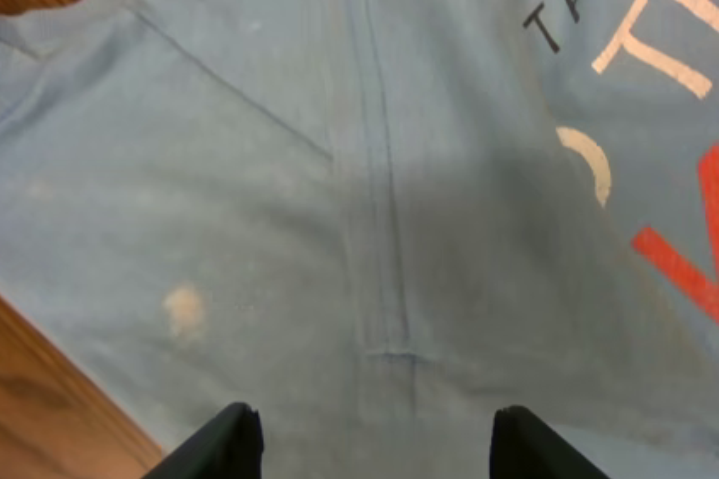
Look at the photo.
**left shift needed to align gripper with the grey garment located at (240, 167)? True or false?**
true

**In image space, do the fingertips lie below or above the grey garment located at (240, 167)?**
below

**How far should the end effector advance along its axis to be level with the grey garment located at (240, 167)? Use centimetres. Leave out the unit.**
9.4

